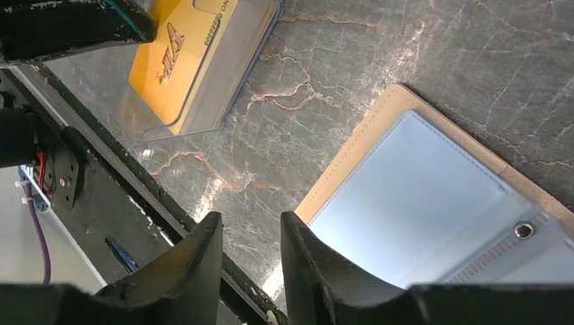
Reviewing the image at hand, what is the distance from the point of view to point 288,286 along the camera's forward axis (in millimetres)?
115

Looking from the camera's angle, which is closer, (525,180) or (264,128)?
(525,180)

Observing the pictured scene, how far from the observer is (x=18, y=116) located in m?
0.367

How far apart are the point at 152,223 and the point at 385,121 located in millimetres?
215

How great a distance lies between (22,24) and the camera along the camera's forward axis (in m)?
0.155

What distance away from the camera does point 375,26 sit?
177mm

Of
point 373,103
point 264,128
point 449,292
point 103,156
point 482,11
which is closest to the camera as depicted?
point 449,292

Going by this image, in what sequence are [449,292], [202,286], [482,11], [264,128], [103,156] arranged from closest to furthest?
[449,292], [202,286], [482,11], [264,128], [103,156]

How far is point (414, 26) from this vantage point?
168mm

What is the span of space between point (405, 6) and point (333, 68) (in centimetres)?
4.2

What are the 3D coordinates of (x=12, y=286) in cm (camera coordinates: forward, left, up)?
(3.2, 2.6, -1.2)

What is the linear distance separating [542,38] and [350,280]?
4.90 inches

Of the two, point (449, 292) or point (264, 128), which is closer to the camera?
point (449, 292)

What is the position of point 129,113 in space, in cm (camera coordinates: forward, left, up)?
(28.0, 12.3, 3.8)

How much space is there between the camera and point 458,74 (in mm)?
161

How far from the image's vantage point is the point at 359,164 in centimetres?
18.3

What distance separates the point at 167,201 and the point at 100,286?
16.3 cm

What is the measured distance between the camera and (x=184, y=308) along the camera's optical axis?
0.066 m

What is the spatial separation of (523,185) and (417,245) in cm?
4.9

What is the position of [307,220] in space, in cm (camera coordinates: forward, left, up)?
(21.0, -1.1, -3.3)

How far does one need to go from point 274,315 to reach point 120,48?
238 millimetres

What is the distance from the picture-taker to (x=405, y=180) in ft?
0.565

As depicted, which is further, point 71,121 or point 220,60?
point 71,121
